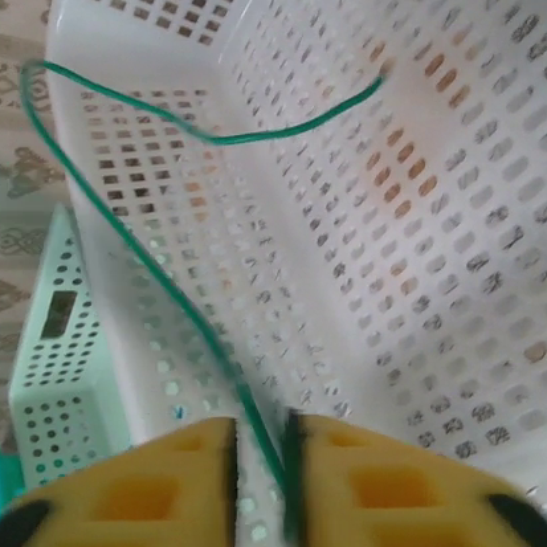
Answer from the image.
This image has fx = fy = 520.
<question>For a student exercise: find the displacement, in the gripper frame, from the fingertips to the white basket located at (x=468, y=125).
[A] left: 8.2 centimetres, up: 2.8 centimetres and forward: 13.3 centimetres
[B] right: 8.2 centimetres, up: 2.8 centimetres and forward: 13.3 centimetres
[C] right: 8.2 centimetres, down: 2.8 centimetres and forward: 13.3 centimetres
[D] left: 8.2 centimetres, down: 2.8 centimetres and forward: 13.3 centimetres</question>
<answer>[B]</answer>
